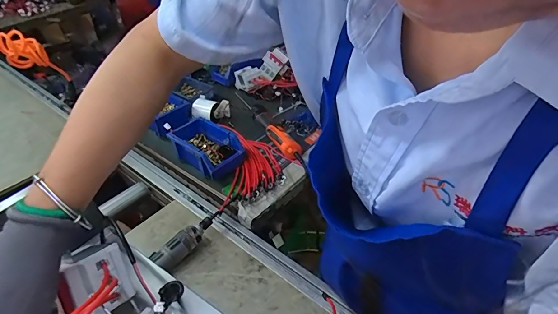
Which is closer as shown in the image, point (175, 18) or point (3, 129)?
point (175, 18)

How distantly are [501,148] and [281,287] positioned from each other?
0.491 metres

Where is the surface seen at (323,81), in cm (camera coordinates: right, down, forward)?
(4.1, -6.9, 32.2)

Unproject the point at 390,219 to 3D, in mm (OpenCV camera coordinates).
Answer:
(90, 50, 285)

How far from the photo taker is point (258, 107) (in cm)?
98.6

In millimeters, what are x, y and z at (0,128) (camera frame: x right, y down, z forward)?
(-844, -86, 1069)

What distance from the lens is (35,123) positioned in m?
1.064

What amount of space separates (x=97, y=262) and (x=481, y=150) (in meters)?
0.337

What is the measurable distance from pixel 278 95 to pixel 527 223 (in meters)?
0.913

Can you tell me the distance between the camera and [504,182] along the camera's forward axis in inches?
6.93

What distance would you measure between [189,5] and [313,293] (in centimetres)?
46.6

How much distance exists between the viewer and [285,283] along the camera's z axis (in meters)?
0.603

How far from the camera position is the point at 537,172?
161mm

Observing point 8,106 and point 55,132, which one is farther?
point 8,106

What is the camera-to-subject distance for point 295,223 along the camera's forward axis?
3.563 ft

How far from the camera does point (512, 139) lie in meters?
0.171

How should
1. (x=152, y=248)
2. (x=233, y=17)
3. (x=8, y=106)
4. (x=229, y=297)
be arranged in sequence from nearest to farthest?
(x=233, y=17) → (x=229, y=297) → (x=152, y=248) → (x=8, y=106)

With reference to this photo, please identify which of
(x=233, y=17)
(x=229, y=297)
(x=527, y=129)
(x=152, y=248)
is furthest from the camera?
(x=152, y=248)

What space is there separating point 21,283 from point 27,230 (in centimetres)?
3.9

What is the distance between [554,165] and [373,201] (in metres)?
0.135

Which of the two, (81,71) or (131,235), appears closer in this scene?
(131,235)

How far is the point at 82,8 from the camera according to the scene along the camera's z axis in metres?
2.372

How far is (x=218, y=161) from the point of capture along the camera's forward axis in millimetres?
788
